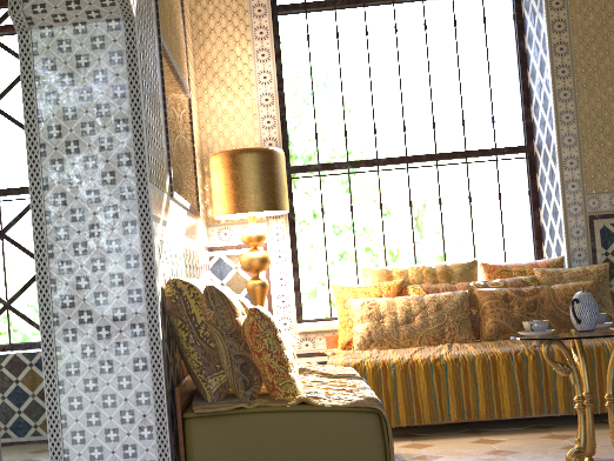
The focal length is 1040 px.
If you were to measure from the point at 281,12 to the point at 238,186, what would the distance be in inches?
121

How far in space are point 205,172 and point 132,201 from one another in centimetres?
505

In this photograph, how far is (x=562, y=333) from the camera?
775cm

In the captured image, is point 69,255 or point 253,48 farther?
point 253,48

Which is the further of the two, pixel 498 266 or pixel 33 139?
pixel 498 266

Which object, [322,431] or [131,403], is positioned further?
[322,431]

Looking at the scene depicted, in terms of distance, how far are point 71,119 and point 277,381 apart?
6.63 feet

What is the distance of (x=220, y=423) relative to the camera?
6.28 metres

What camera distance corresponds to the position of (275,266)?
35.9 feet

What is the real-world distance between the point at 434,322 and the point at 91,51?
521 cm

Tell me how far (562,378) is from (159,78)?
185 inches

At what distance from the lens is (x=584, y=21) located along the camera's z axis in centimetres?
1116

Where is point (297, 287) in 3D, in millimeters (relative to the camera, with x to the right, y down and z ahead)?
(-120, 651, 11904)

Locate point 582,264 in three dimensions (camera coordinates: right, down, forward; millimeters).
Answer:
(2802, 350, 11027)

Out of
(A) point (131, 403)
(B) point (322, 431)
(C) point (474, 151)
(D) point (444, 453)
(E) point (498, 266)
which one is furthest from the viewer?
(C) point (474, 151)

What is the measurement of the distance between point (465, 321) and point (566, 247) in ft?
5.10

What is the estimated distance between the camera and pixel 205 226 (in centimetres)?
1065

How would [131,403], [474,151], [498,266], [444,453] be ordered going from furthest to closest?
[474,151] → [498,266] → [444,453] → [131,403]

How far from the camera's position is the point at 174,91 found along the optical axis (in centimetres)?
946

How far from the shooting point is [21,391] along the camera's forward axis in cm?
1083

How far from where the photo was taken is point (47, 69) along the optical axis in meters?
5.99

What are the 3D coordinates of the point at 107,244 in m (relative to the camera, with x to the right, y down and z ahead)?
(-1.15, 0.08, 5.94)

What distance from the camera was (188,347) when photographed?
6560mm
